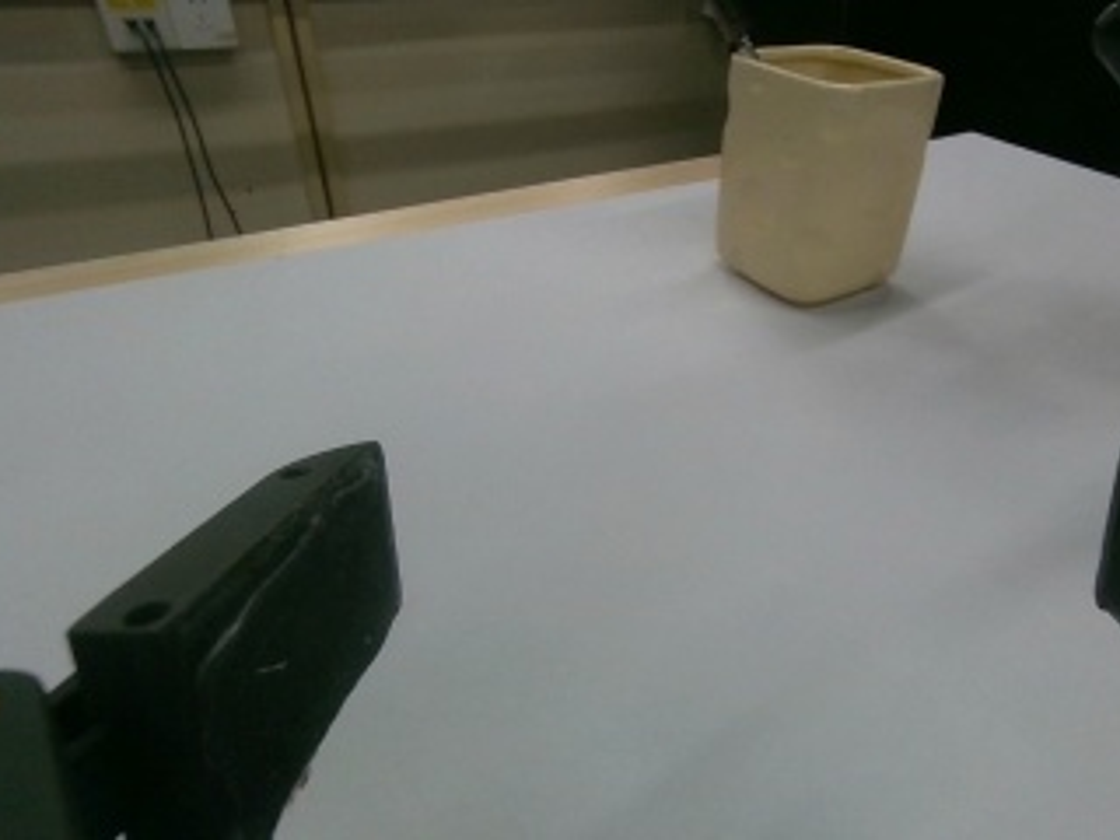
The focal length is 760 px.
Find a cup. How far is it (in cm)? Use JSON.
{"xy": [834, 106], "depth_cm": 32.7}
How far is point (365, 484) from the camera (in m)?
0.08
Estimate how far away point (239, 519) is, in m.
0.07
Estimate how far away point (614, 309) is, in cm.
37.6
